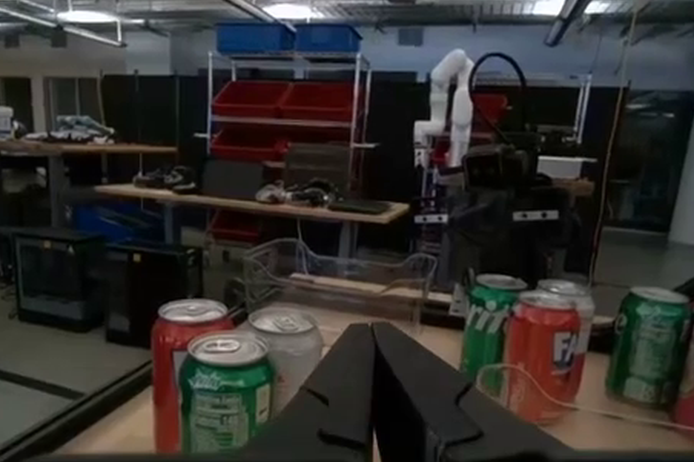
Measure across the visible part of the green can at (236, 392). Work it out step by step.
Real size ≈ 5.8 cm
Endpoints: (180, 392), (272, 392)
Size in the image = 272 − 180 = 92 px
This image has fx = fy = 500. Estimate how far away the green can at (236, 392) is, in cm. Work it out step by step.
Distance from the camera = focal length × real size ÷ size in the image = 500 × 5.8 ÷ 92 = 31.5 cm
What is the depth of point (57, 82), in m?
4.652
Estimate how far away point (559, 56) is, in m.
4.351
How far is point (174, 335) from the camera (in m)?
0.371
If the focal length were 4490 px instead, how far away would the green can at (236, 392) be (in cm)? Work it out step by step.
Distance from the camera = focal length × real size ÷ size in the image = 4490 × 5.8 ÷ 92 = 283.1 cm
